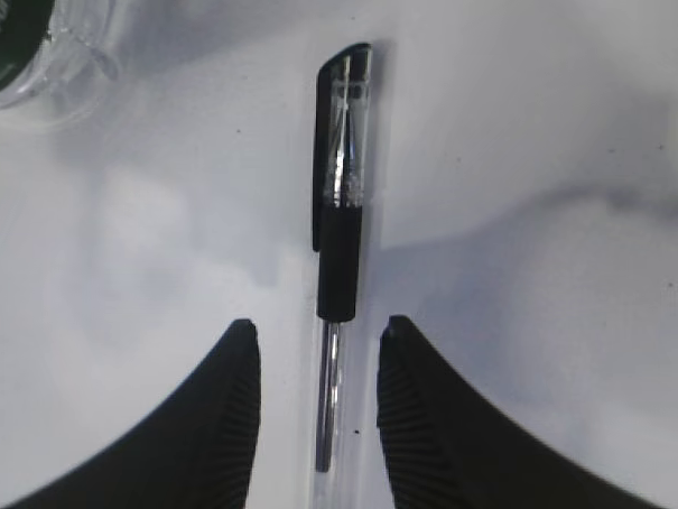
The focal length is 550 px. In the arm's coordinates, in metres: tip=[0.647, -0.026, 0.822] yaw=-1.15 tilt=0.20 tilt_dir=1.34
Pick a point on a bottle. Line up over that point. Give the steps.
Bottle: at (34, 26)
Spot straight below the gripper: (326, 295)
Offset right in the image ≈ -0.057 m
Offset up in the image ≈ 0.064 m
Image right, in the arm's axes = (cos(yaw), sin(yaw)) = (cos(-1.15), sin(-1.15)) = (0.408, -0.913)
Image up, in the arm's axes = (-sin(yaw), cos(yaw)) = (0.913, 0.408)
Move = offset right * image right + offset up * image up = -0.057 * (0.408, -0.913) + 0.064 * (0.913, 0.408) = (0.035, 0.078) m
New position = tip + move = (0.647, -0.026) + (0.035, 0.078) = (0.682, 0.052) m
Length of the move = sqrt(0.035^2 + 0.078^2) = 0.085 m
Lined up before moving (within 0.02 m)? 0.085 >= 0.02, so no
